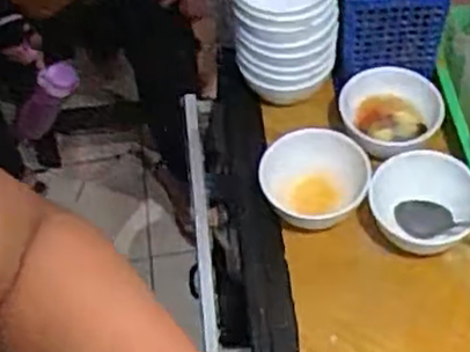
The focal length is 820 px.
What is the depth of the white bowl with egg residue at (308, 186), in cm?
71.2
